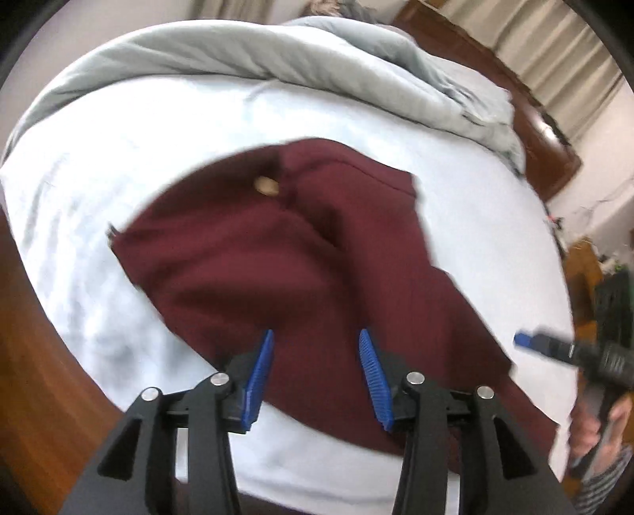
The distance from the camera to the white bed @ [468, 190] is 57.5 centimetres.
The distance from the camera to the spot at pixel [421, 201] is 40.0 centimetres.
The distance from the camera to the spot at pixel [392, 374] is 7.8 centimetres.
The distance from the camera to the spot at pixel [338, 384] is 18.8 centimetres.
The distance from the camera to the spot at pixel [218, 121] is 26.8 centimetres.
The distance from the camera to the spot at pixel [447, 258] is 35.6 centimetres.
